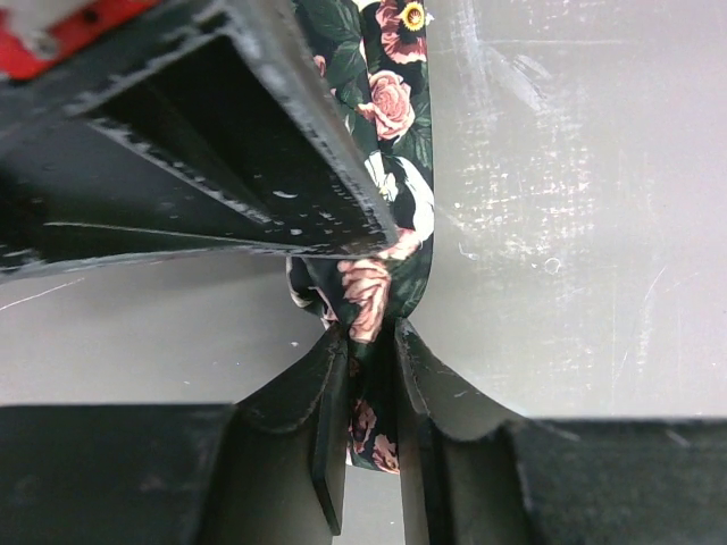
### Please say distance from gripper finger tip until the floral fabric seen at (367, 44).
roughly 87 mm

